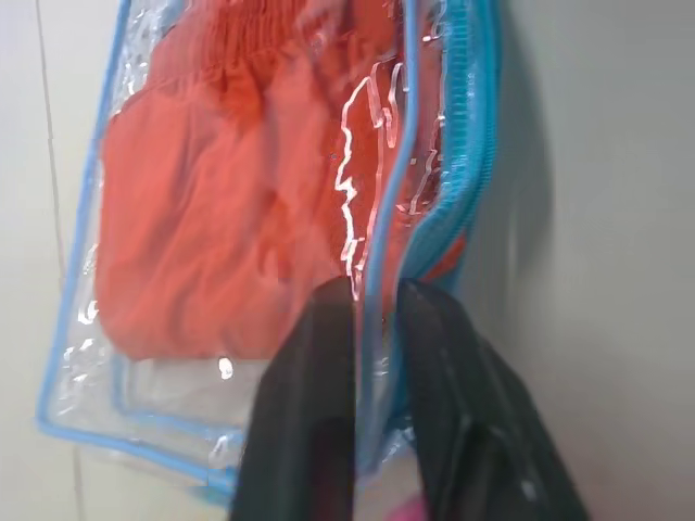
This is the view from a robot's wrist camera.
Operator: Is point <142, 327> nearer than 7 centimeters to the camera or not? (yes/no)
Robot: No
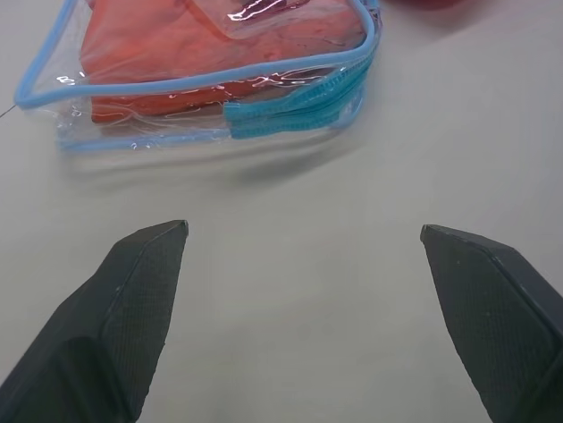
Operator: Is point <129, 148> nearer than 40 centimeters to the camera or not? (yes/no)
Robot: Yes
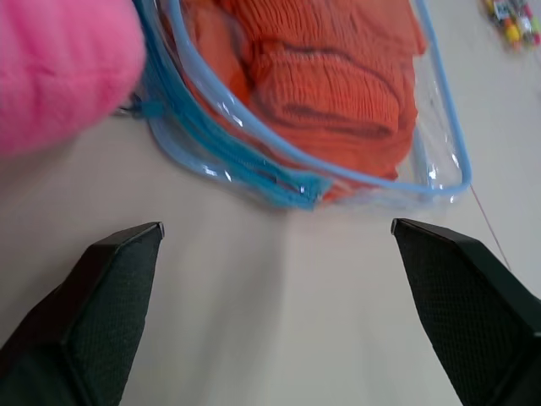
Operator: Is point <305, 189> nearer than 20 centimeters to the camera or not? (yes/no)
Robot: Yes
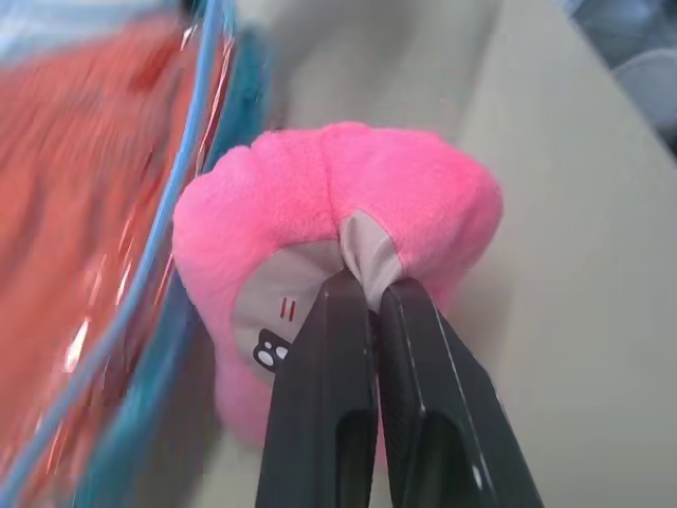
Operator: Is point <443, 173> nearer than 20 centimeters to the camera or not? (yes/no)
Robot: Yes
